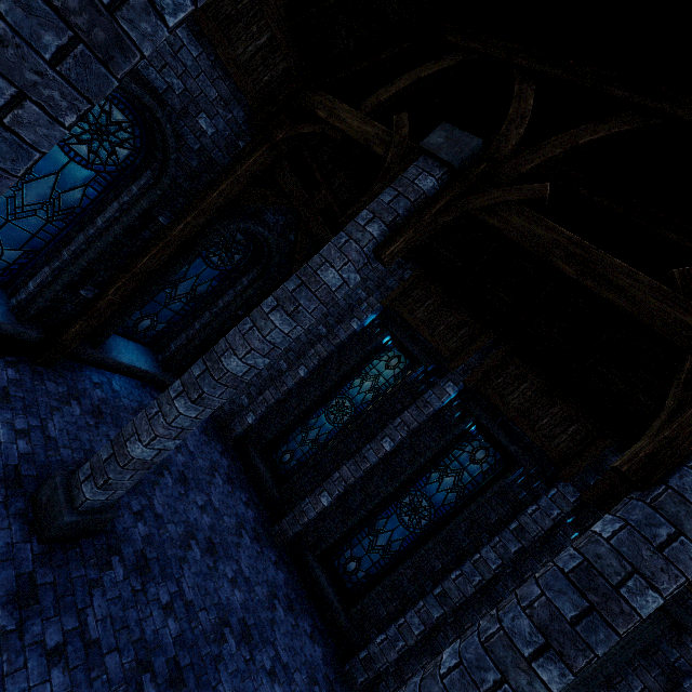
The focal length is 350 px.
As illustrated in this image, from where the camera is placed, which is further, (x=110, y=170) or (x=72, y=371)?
(x=72, y=371)

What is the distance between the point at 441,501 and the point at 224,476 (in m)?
5.15

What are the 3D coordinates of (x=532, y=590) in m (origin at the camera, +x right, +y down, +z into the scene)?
(1.45, 1.90, 2.69)

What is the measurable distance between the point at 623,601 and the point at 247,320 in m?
4.35

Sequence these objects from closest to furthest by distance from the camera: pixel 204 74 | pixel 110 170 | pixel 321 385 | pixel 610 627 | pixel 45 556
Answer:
pixel 610 627, pixel 45 556, pixel 204 74, pixel 110 170, pixel 321 385

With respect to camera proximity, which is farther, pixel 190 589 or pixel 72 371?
pixel 72 371

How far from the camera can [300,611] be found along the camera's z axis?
7.15m

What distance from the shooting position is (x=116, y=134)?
17.7 feet

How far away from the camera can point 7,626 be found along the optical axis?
354 cm

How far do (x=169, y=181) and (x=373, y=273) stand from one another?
221 inches

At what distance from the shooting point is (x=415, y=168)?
433cm

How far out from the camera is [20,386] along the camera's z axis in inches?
224

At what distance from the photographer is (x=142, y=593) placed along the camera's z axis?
486 cm

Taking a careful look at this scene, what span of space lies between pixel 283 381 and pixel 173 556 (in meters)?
4.75

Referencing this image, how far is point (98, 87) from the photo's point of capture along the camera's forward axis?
1.96 meters

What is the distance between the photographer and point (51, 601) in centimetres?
398

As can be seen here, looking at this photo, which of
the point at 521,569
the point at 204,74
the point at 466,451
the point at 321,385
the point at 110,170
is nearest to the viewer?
the point at 204,74

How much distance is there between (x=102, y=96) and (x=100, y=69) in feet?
0.47

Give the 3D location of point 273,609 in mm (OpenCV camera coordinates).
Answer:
(-1392, 5020, 6598)

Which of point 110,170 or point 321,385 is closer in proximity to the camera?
point 110,170

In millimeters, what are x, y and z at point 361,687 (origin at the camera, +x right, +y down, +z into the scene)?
(302, 6563, 6656)

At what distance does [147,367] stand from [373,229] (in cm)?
645

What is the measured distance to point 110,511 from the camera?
4.77 metres
